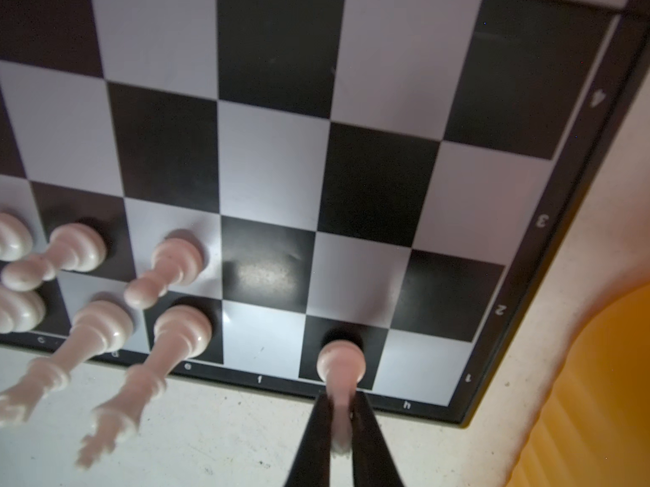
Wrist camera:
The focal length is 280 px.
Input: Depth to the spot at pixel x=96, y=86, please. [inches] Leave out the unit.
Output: 3.3
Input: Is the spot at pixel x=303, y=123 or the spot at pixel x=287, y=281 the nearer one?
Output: spot at pixel x=303, y=123
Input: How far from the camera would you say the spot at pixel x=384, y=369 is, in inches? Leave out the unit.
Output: 4.4
